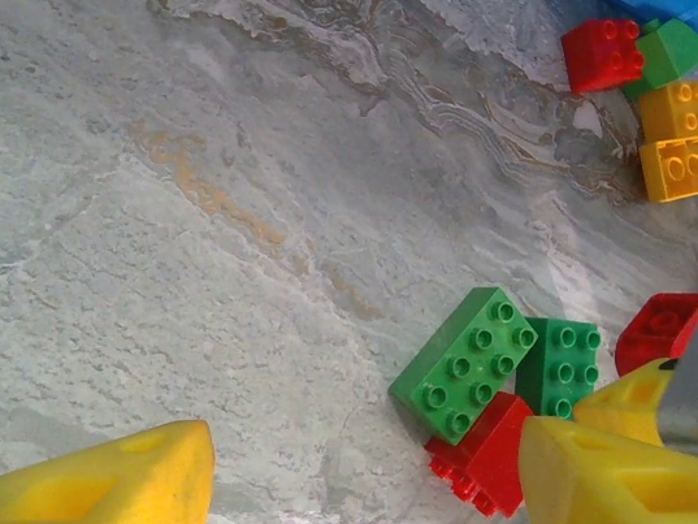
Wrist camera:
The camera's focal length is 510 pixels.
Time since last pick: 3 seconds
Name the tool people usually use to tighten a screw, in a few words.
A screwdriver
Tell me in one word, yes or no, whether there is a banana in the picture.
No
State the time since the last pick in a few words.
3 seconds
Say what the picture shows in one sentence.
It shows colourful toy building bricks scattered on a grey stone-like surface, with yellow gripper fingers at the bottom edge.
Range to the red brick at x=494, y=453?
20.3 cm
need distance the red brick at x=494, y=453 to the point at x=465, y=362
3.7 cm
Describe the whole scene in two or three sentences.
Several toy building bricks in red, green and yellow lie on a grey, stone-patterned surface, with one group at the lower right and another at the upper right. Yellow gripper fingers reach in from the bottom of the view, and part of something blue shows in the top right corner.
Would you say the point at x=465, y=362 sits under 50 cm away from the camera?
yes
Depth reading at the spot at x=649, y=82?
27.2 cm
